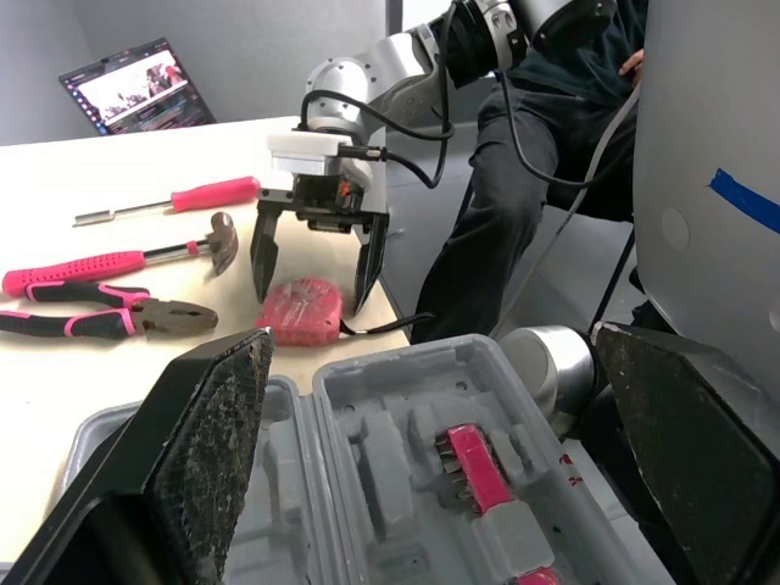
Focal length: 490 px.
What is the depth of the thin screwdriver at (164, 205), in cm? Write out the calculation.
True span ≈ 16.4 cm
Endpoints: (74, 223), (258, 187)
Span in pixels = √((258 − 74)² + (223 − 187)²) = 187 px
Depth = focal length × true span ÷ span in pixels = 490 × 16.4 ÷ 187 = 43.0 cm
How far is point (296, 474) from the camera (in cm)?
23.8
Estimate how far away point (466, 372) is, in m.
0.297
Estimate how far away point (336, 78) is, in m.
0.340
